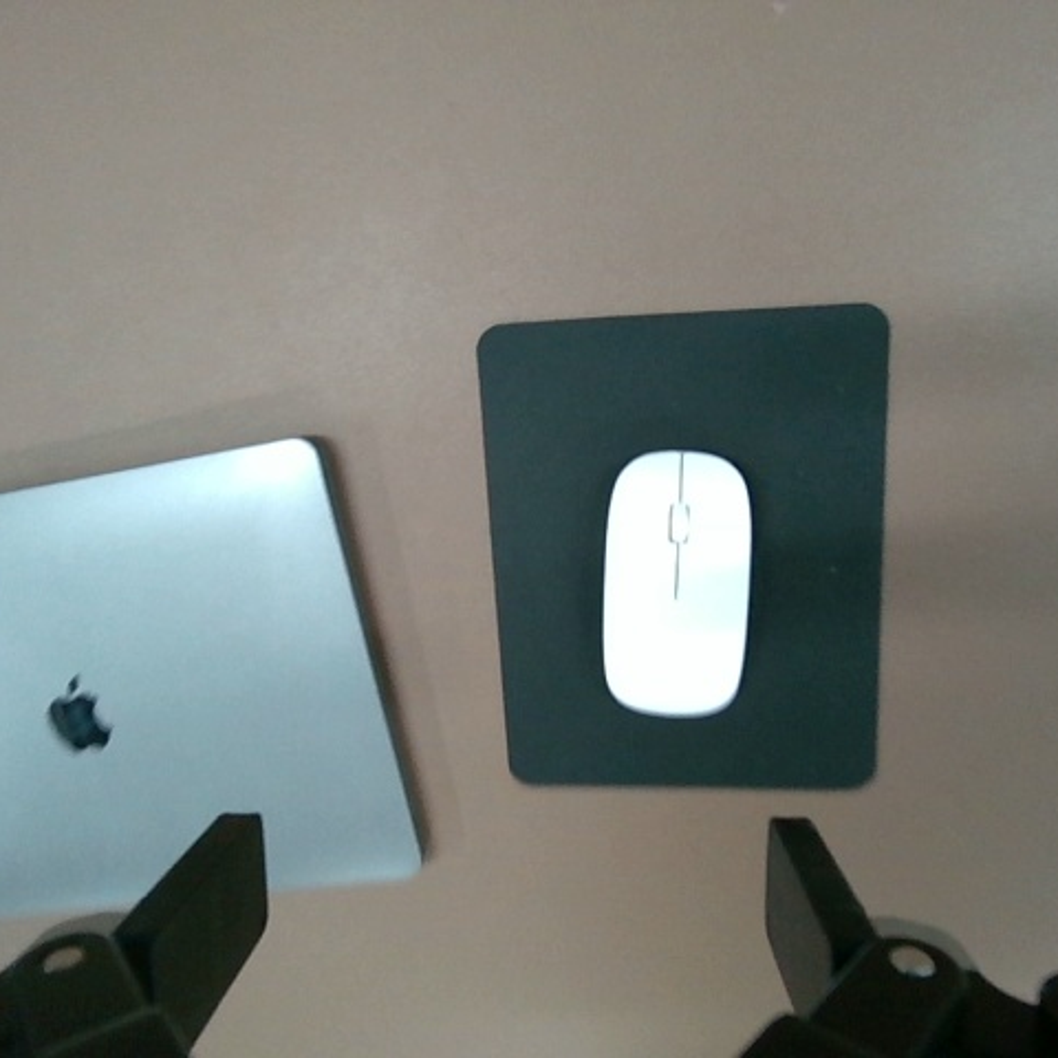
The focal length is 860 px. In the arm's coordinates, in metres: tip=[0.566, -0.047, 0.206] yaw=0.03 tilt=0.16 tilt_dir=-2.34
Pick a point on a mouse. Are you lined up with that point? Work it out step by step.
Mouse: pixel (677, 574)
Going straight down, the gripper lands at: (597, 599)
Gap right in the image: about 0.032 m
Gap up in the image: about 0.011 m
Image right, in the arm's axes = (cos(yaw), sin(yaw)) = (cos(0.03), sin(0.03)) = (1.000, 0.030)
Image up, in the arm's axes = (-sin(yaw), cos(yaw)) = (-0.030, 1.000)
Move = gap right * image right + gap up * image up = 0.032 * (1.000, 0.030) + 0.011 * (-0.030, 1.000) = (0.032, 0.012) m
Target = tip + move = (0.566, -0.047) + (0.032, 0.012) = (0.598, -0.035) m
Length of the move = sqrt(0.032^2 + 0.012^2) = 0.034 m
Lined up (within 0.02 m)? 0.034 >= 0.02, so no
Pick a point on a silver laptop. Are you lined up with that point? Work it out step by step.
Silver laptop: pixel (113, 660)
Going straight down, the gripper lands at: (597, 599)
Gap right in the image: about -0.227 m
Gap up in the image: about -0.036 m
Image right, in the arm's axes = (cos(yaw), sin(yaw)) = (cos(0.03), sin(0.03)) = (1.000, 0.030)
Image up, in the arm's axes = (-sin(yaw), cos(yaw)) = (-0.030, 1.000)
Move = gap right * image right + gap up * image up = -0.227 * (1.000, 0.030) + (-0.036) * (-0.030, 1.000) = (-0.226, -0.043) m
Target = tip + move = (0.566, -0.047) + (-0.226, -0.043) = (0.340, -0.090) m
Length of the move = sqrt((-0.226)^2 + (-0.043)^2) = 0.230 m
Lined up (within 0.02 m)? 0.230 >= 0.02, so no
